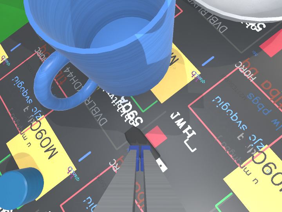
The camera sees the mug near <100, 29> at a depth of 196 millimeters.
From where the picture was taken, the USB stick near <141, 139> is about 165 millimeters away.
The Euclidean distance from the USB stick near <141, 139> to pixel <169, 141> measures 27 millimeters.
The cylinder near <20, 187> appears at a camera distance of 154 millimeters.
